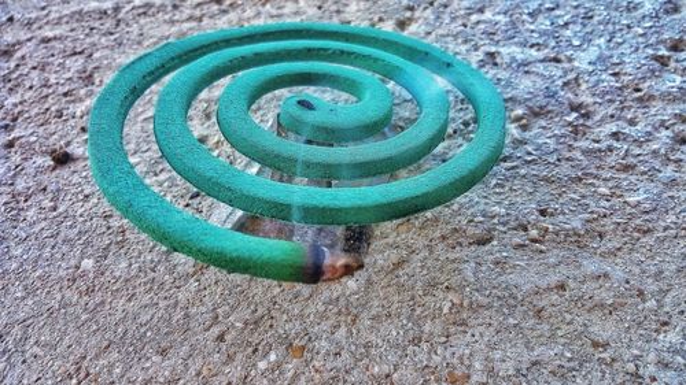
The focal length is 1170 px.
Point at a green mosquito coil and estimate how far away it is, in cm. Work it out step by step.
Location: (299, 118)
Endpoints: (89, 155), (501, 114)
Size in the image = √((501 - 89)² + (155 - 114)²) = 414 px
Real size ≈ 11.0 cm
Distance = focal length · real size / size in the image = 1170 · 11.0 / 414 = 31.1 cm
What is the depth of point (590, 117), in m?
0.353
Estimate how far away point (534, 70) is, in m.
0.374
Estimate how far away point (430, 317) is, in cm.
29.8
